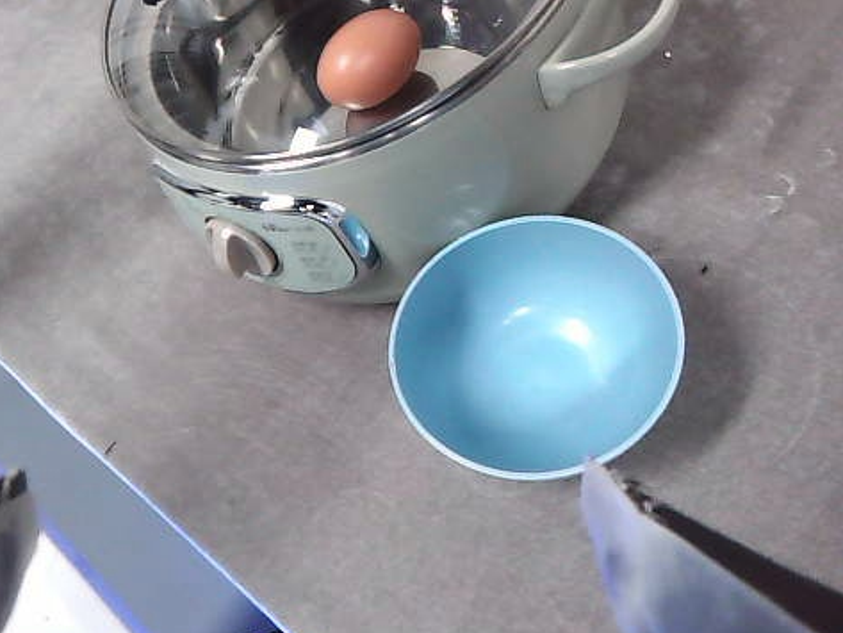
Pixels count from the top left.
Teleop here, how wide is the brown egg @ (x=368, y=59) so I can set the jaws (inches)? 2.3 in.
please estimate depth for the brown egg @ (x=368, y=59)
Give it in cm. 40.5 cm.
